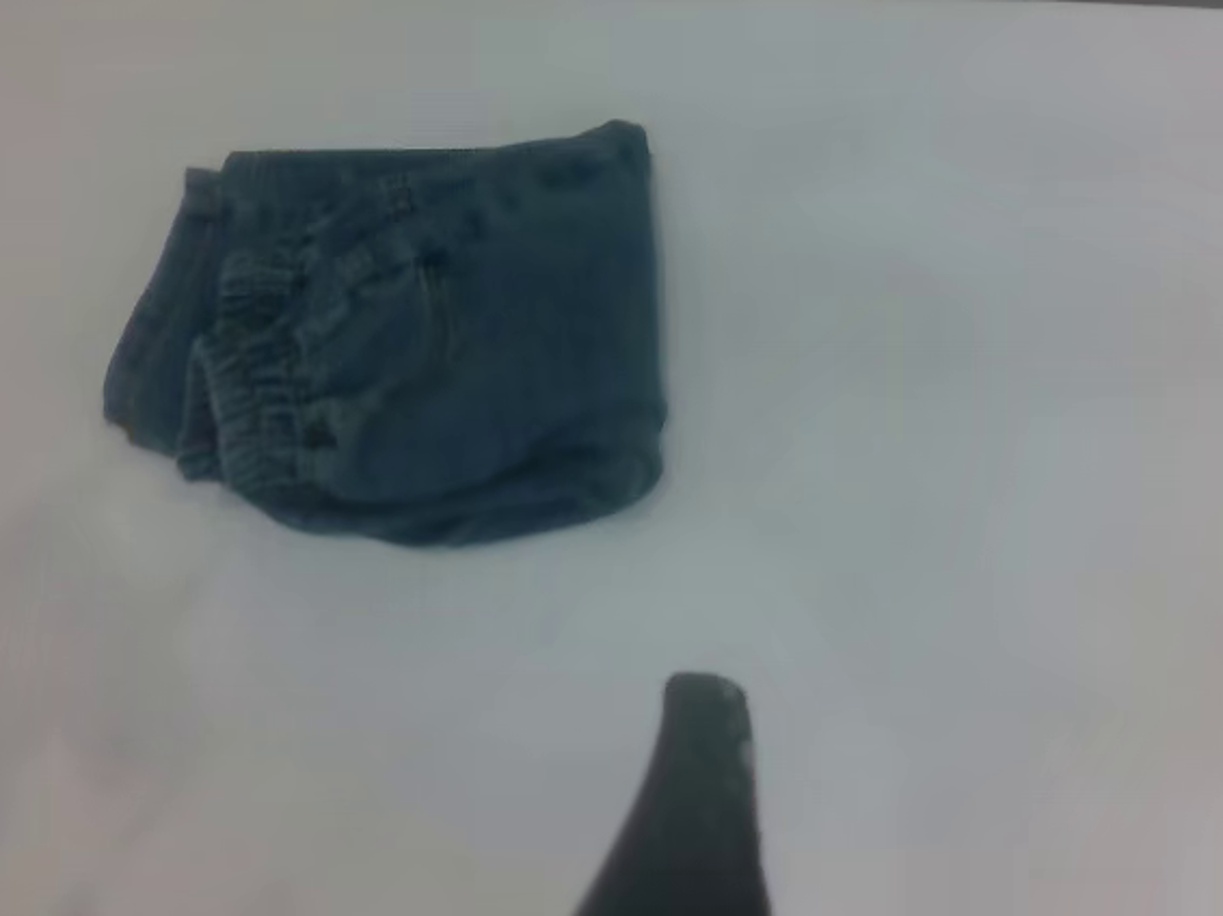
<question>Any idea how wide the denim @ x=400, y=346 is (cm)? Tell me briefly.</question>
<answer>28.5 cm, roughly.</answer>
